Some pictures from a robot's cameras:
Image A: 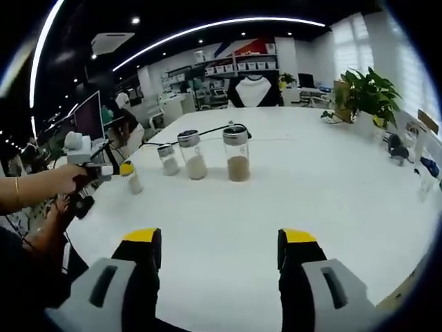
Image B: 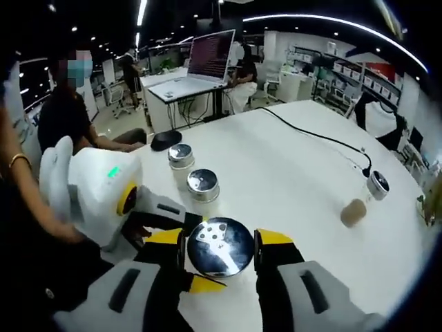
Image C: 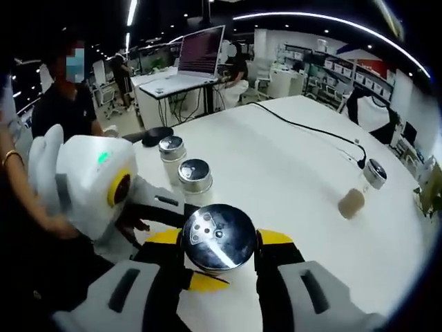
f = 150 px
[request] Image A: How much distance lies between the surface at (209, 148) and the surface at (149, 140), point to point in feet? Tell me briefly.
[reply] Around 1.4 feet, point to point.
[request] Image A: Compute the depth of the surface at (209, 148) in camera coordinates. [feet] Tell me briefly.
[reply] The camera is 1.8 feet from the surface at (209, 148).
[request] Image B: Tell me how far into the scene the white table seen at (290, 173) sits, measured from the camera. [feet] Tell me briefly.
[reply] The white table seen at (290, 173) sits about 1.1 feet away.
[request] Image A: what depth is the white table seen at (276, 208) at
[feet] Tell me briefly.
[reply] I'd estimate 0.9 feet.
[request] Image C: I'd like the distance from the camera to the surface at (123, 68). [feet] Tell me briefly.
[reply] Maybe 7.1 feet.
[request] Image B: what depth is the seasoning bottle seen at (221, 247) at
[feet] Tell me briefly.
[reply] Maybe 0.3 feet.
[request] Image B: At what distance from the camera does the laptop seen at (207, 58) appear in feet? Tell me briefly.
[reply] 1.8 feet from the camera.
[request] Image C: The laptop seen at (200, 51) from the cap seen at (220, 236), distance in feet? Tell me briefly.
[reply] About 2.3 feet.
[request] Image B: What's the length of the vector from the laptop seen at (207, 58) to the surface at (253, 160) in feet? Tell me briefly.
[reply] Estimated: 1.7 feet.
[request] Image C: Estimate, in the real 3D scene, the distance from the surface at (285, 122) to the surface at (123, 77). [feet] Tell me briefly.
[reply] roughly 11.5 feet
